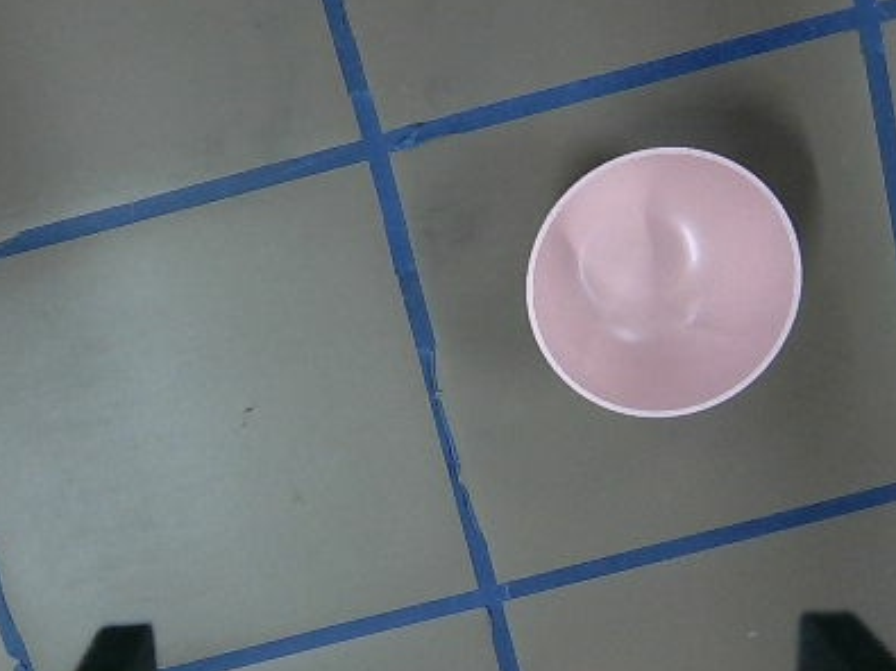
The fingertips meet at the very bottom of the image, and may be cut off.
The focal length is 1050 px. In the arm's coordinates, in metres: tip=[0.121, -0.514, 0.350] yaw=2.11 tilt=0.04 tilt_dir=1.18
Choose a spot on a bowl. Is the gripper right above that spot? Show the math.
Bowl: at (663, 293)
Where the gripper would land: (406, 285)
Gap right in the picture ≈ 0.124 m
Gap up in the picture ≈ -0.008 m
Picture right, in the arm's axes = (cos(yaw), sin(yaw)) = (cos(2.11), sin(2.11)) = (-0.513, 0.858)
Picture up, in the arm's axes = (-sin(yaw), cos(yaw)) = (-0.858, -0.513)
Move = gap right * picture right + gap up * picture up = 0.124 * (-0.513, 0.858) + (-0.008) * (-0.858, -0.513) = (-0.057, 0.110) m
Goal = tip + move = (0.121, -0.514) + (-0.057, 0.110) = (0.064, -0.404) m
Distance to move = sqrt((-0.057)^2 + 0.110^2) = 0.124 m
Lined up (within 0.02 m)? 0.124 >= 0.02, so no
